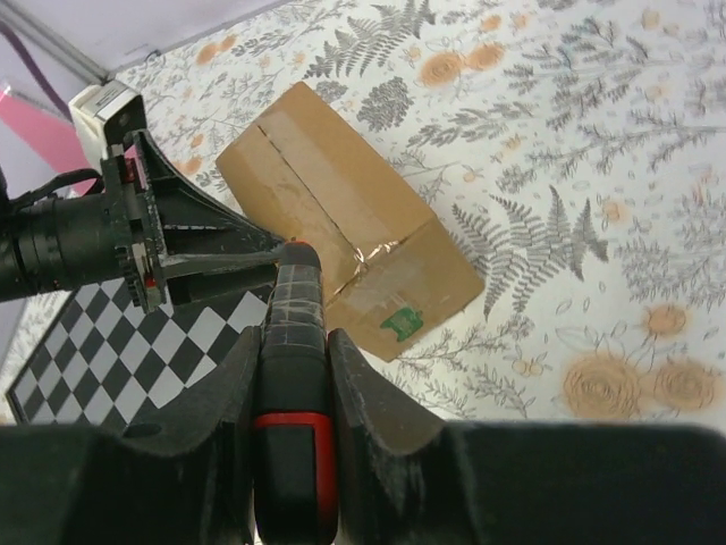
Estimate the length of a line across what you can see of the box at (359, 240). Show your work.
Physical size: about 20.4 cm
Opposite edges: (265, 111), (425, 331)
Size in pixels = sqrt((425 - 265)^2 + (331 - 111)^2) = 272 px
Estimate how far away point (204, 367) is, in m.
0.457
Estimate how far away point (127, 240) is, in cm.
28.4
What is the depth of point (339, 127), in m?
0.332
